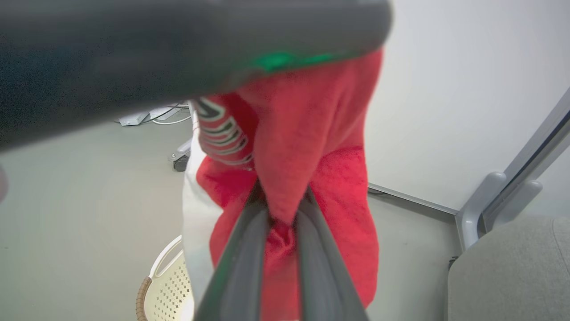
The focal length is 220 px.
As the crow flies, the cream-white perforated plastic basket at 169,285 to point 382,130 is 61.9cm.
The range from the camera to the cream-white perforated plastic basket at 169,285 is 43.0cm.
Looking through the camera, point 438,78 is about 46.5cm away.
